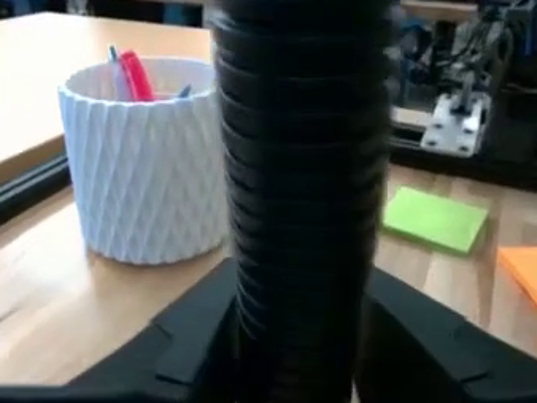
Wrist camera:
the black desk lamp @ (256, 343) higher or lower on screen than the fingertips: Lower
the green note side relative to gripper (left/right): Right
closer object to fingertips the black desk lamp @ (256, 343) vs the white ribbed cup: The black desk lamp
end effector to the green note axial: 11.2 in
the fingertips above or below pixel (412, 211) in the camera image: Below
